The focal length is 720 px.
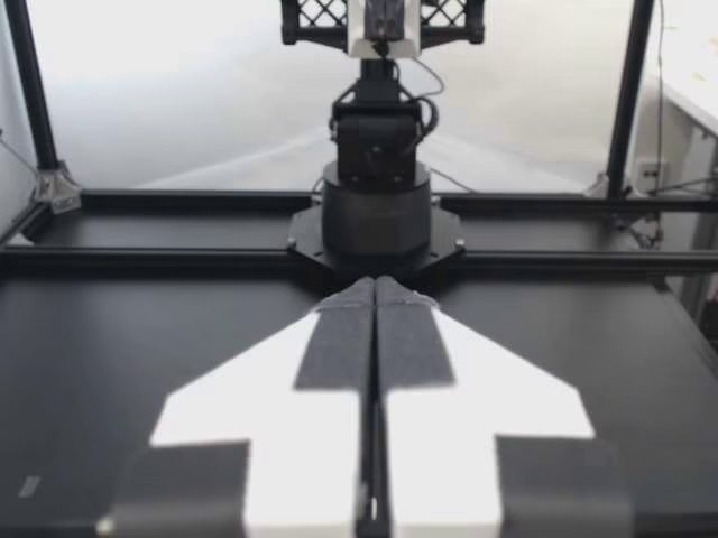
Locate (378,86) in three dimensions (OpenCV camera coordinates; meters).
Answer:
(-0.002, -0.156, 0.626)

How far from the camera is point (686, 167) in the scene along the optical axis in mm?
1082

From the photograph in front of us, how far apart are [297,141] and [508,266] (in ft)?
1.157

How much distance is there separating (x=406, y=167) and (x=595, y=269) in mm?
247

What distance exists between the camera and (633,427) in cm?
55.7

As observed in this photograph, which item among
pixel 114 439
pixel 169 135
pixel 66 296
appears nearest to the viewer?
pixel 114 439

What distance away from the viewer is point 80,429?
0.548 m

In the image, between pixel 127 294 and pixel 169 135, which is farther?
pixel 169 135

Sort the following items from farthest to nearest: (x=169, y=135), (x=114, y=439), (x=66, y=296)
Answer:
1. (x=169, y=135)
2. (x=66, y=296)
3. (x=114, y=439)

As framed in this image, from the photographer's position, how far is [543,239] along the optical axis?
831 mm

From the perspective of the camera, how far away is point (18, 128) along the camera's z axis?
87.5 cm

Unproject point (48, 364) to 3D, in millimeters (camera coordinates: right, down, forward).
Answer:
(-288, 87, 620)

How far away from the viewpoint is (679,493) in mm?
498

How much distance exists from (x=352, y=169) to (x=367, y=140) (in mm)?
39

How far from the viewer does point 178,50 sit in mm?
892

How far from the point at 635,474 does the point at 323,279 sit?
349 millimetres

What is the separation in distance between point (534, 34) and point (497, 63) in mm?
56

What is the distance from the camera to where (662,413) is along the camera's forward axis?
570 millimetres

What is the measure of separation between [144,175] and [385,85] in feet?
1.548

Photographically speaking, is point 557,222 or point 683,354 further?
point 557,222

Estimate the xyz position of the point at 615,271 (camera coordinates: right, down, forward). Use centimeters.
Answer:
(24.9, 0.7, 76.3)

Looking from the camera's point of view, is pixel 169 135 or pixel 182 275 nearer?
pixel 182 275

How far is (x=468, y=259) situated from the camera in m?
0.759
